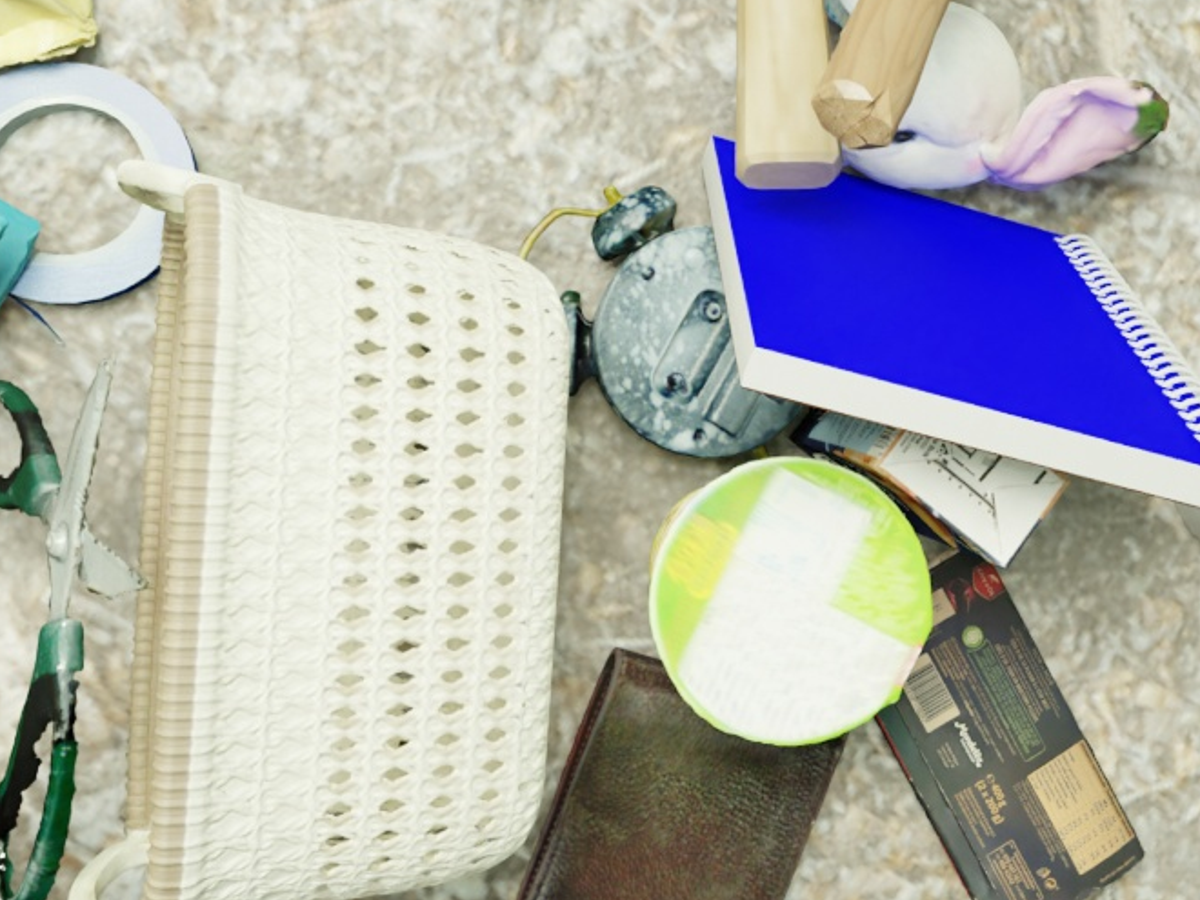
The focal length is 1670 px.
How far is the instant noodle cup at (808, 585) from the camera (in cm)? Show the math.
Endpoints: (790, 457), (790, 746)
Physical size ~ 10.7 cm
Size in the image = 746 - 457 = 289 px
Distance from the camera = focal length * physical size / size in the image = 1670 * 10.7 / 289 = 61.8 cm
